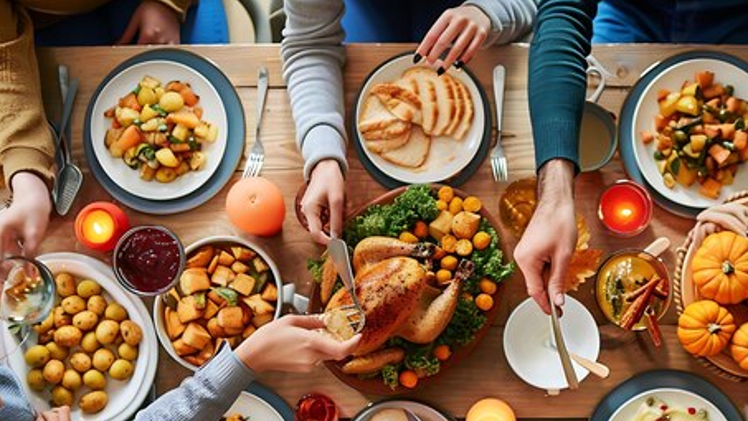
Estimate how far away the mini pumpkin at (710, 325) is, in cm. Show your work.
Opposite edges: (677, 328), (736, 328)
Physical span ≈ 12.4 cm
Span in pixels = 736 − 677 = 59 px
Focal length ≈ 720 px
Distance from the camera = focal length × physical span / span in pixels = 720 × 12.4 / 59 = 151.3 cm
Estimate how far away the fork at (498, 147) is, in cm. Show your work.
Opposite edges: (496, 65), (499, 182)
Physical span ≈ 27.9 cm
Span in pixels = √((499 − 496)² + (182 − 65)²) = 117 px
Distance from the camera = focal length × physical span / span in pixels = 720 × 27.9 / 117 = 171.7 cm
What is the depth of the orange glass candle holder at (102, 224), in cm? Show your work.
Opposite edges: (73, 226), (130, 226)
Physical span ≈ 13.2 cm
Span in pixels = 130 − 73 = 57 px
Distance from the camera = focal length × physical span / span in pixels = 720 × 13.2 / 57 = 166.7 cm
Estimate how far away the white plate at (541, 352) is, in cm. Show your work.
Opposite edges: (502, 342), (600, 342)
Physical span ≈ 22.5 cm
Span in pixels = 600 − 502 = 98 px
Distance from the camera = focal length × physical span / span in pixels = 720 × 22.5 / 98 = 165.3 cm
